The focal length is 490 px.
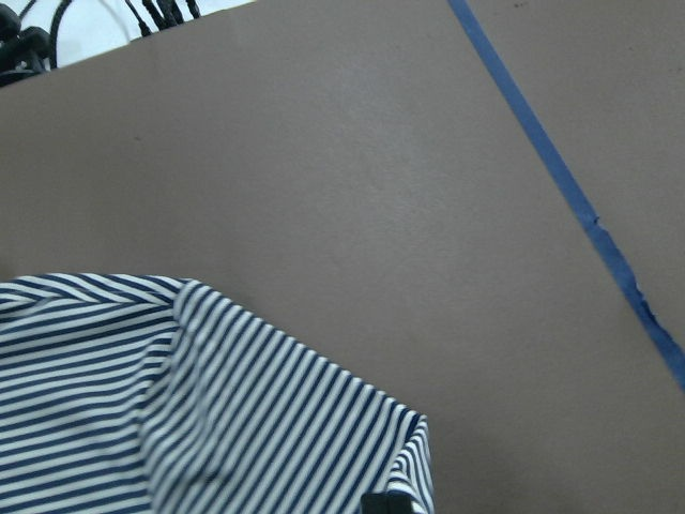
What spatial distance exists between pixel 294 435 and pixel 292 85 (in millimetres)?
203

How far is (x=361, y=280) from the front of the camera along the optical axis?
0.252m

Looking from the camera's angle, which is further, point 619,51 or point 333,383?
point 619,51

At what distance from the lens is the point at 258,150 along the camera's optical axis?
28.9 cm

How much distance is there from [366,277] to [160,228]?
4.70 inches

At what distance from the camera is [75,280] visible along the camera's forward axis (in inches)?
10.31

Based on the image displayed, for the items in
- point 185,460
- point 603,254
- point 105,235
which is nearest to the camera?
point 185,460

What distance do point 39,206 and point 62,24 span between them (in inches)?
12.07

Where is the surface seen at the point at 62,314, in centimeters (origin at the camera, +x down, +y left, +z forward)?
(3.0, 14.5, 25.5)

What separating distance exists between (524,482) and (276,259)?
15.5 cm

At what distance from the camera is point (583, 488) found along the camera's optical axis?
0.207 metres

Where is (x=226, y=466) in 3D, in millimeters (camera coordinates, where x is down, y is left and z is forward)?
(92, 51, 216)

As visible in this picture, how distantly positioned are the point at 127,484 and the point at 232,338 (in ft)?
0.255

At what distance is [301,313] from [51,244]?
151mm

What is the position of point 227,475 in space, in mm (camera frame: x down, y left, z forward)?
(96, 50, 214)

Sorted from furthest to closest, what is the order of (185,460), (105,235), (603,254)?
(105,235) → (603,254) → (185,460)

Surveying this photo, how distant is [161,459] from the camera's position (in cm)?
21.8

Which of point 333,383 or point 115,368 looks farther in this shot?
point 115,368

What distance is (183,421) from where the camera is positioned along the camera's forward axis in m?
0.228

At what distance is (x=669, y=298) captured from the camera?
0.233m

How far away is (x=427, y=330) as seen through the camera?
0.239 meters

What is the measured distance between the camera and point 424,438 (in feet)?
0.690
